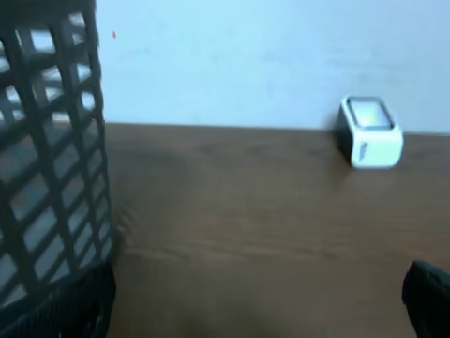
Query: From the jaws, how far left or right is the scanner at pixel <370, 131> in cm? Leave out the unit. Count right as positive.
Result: 18.0
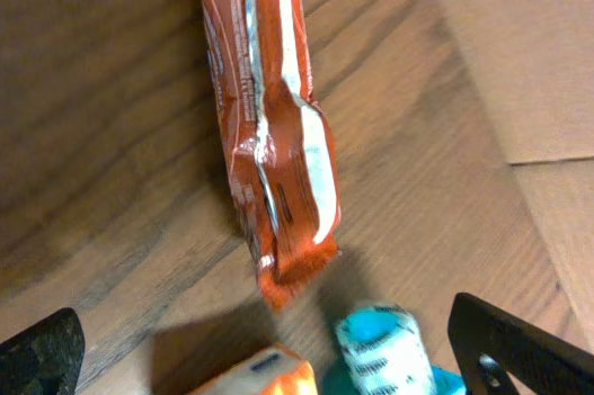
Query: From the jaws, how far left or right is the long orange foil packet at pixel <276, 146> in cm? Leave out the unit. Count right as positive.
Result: 0.7
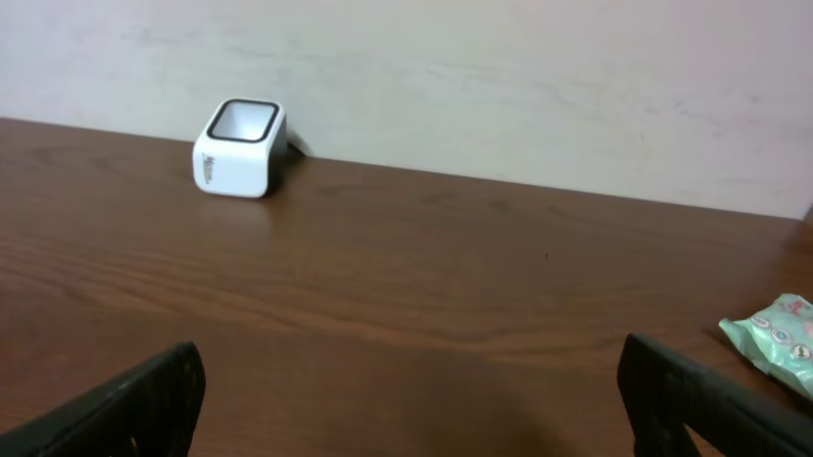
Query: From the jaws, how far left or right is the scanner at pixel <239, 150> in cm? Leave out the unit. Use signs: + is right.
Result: -18.9
